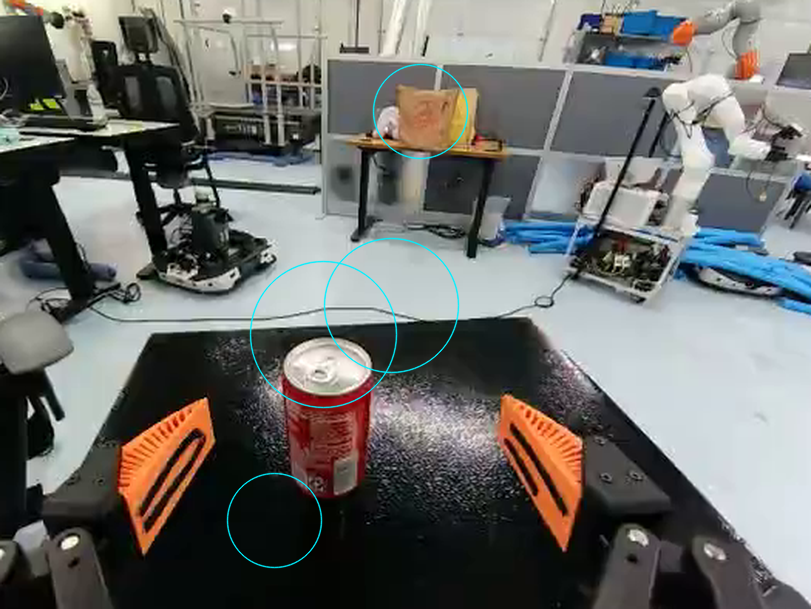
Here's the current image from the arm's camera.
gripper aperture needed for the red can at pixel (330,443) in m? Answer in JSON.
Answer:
{"result_m": 0.052}
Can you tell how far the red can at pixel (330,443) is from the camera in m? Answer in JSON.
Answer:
{"result_m": 0.228}
